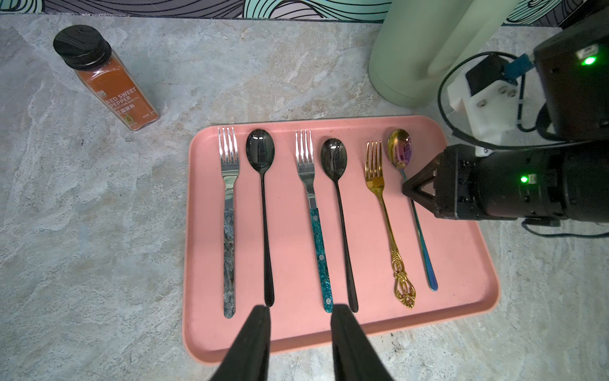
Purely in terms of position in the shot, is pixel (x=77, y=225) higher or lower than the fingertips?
Higher.
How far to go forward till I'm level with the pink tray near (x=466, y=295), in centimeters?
12.3cm.
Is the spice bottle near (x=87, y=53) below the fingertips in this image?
No.
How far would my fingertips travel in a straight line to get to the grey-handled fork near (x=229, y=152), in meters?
0.246m.
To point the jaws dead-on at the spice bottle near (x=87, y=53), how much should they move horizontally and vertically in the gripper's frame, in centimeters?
Left 21.1cm and up 10.8cm.
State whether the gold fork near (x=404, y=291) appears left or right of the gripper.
Right.
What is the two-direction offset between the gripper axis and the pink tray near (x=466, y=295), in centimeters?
Right 20.9cm and down 14.4cm.
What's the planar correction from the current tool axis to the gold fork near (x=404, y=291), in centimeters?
Right 12.8cm and down 13.4cm.
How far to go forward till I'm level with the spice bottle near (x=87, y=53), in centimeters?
18.3cm.
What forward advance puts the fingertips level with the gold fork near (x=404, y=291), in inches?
4.7in.
